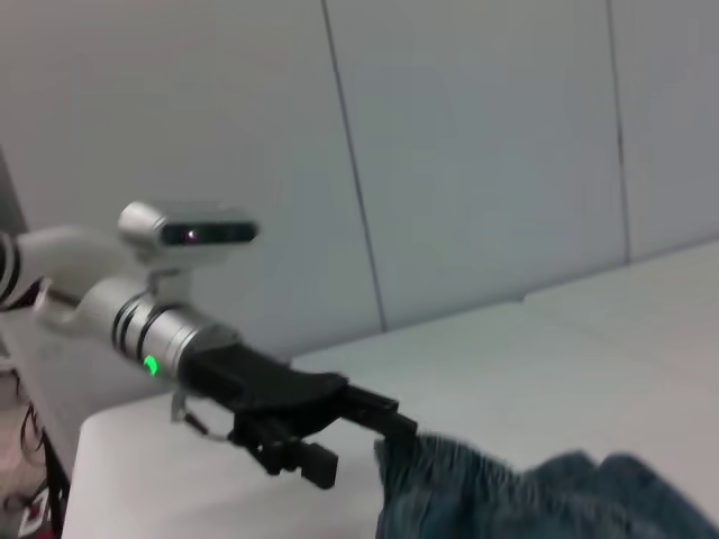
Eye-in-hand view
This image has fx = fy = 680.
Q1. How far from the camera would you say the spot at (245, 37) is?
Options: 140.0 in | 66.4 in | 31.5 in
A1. 31.5 in

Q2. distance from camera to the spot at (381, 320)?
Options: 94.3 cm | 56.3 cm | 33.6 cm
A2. 94.3 cm

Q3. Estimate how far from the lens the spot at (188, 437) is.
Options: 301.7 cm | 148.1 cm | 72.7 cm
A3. 72.7 cm

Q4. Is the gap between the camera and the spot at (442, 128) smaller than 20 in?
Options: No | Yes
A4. No

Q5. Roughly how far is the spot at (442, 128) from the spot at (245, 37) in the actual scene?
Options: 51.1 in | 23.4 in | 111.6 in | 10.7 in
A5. 10.7 in

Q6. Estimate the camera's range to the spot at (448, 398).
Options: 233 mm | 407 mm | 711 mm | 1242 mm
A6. 711 mm

